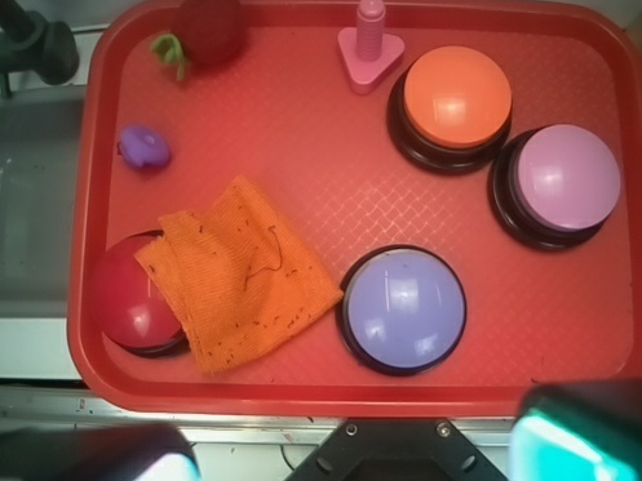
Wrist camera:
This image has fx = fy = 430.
(1) Work out how far the strawberry is from the camera's viewpoint.
1) 0.532 metres
2) 0.276 metres
Solution: 2
(2) Teleop here, how wide is the toy so I can set the jaws?
1) 0.017 metres
2) 0.032 metres
Solution: 2
(3) Could you work out the distance between the strawberry located at (209, 26) and the toy located at (144, 145)?
1) 0.092 metres
2) 0.058 metres
Solution: 1
